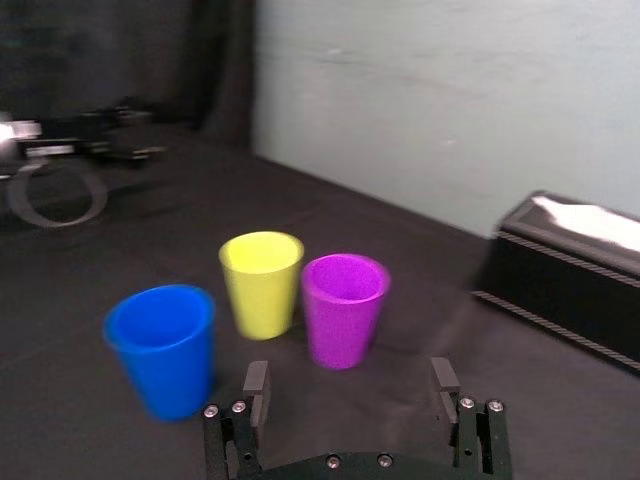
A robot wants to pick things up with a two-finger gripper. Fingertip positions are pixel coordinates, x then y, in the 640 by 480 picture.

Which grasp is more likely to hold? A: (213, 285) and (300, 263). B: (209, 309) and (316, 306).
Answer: A

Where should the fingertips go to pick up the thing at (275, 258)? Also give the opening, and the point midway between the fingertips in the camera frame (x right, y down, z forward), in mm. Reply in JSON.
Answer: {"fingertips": [[213, 281], [310, 277]], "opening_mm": 84, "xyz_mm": [-54, 29, 346]}

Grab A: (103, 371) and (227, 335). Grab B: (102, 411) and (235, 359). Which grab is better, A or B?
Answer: A

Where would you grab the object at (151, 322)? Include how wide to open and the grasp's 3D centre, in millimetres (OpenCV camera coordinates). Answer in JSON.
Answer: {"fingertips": [[99, 365], [228, 330]], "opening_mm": 86, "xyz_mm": [-110, 71, 275]}

